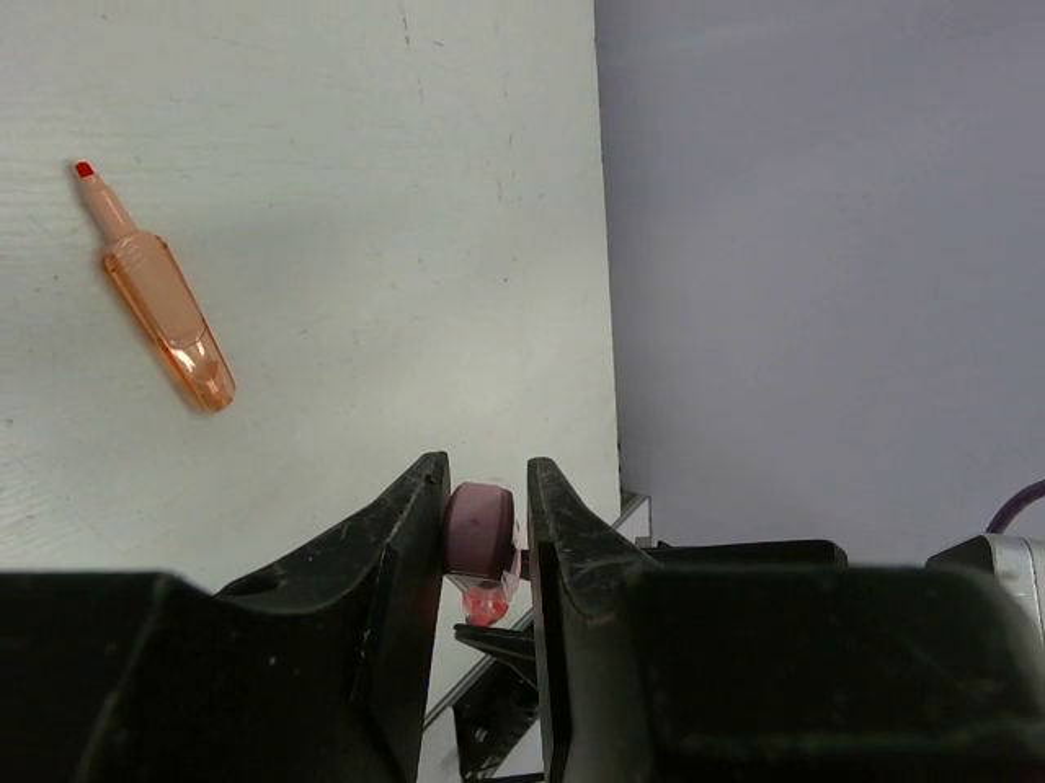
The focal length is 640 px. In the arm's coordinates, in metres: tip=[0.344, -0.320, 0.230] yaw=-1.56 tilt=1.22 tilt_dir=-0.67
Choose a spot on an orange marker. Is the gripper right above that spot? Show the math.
Orange marker: pixel (139, 261)
Spot straight below the gripper: (59, 421)
Offset right in the image ≈ 0.026 m
Offset up in the image ≈ 0.066 m
Image right, in the arm's axes = (cos(yaw), sin(yaw)) = (cos(-1.56), sin(-1.56)) = (0.011, -1.000)
Image up, in the arm's axes = (-sin(yaw), cos(yaw)) = (1.000, 0.011)
Move = offset right × image right + offset up × image up = 0.026 × (0.011, -1.000) + 0.066 × (1.000, 0.011) = (0.066, -0.025) m
New position = tip + move = (0.344, -0.320) + (0.066, -0.025) = (0.410, -0.345) m
Length of the move = √(0.066² + (-0.025)²) = 0.071 m
Lined up (within 0.02 m)? 0.071 ≥ 0.02, so no
